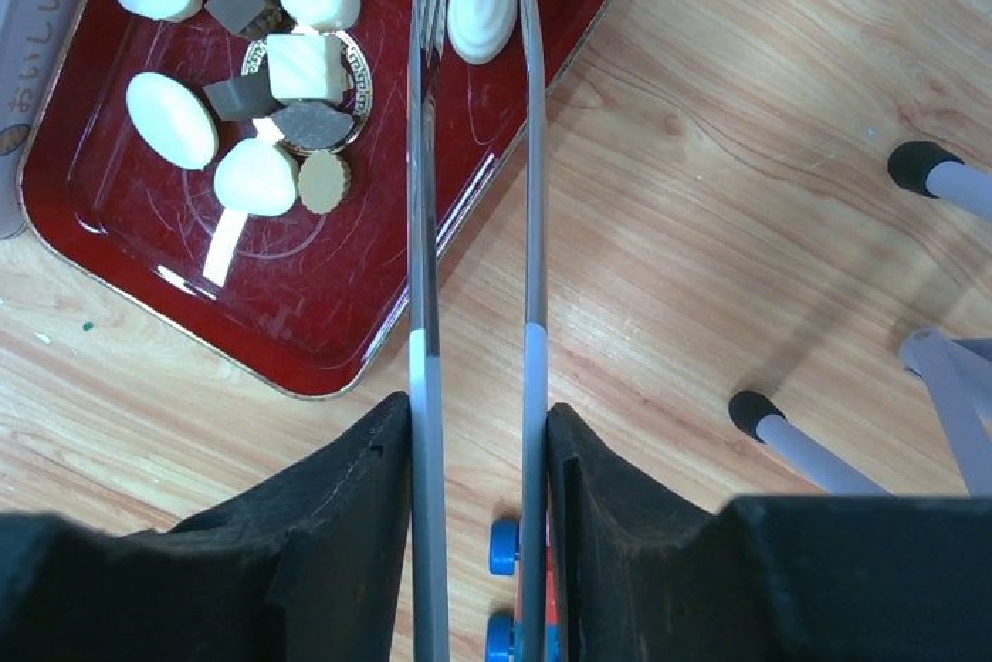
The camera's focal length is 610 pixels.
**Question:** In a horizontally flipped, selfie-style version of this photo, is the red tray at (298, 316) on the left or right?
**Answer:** right

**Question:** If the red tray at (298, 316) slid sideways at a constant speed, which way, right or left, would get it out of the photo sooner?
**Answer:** left

